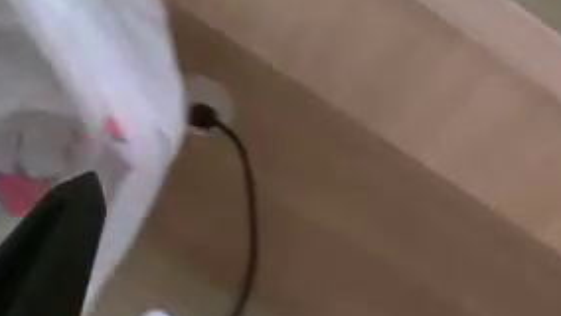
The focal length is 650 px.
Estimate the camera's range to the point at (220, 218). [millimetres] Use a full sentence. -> The distance between the lens and the point at (220, 218) is 486 millimetres.
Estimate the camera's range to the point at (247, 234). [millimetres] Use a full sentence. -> The distance between the lens and the point at (247, 234) is 489 millimetres.
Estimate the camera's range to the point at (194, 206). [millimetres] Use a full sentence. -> The distance between the lens and the point at (194, 206) is 482 millimetres.
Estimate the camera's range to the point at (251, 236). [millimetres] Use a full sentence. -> The distance between the lens and the point at (251, 236) is 488 millimetres.
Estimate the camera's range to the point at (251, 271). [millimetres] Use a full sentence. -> The distance between the lens and the point at (251, 271) is 473 millimetres.
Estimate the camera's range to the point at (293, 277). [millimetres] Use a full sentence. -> The distance between the lens and the point at (293, 277) is 485 millimetres.
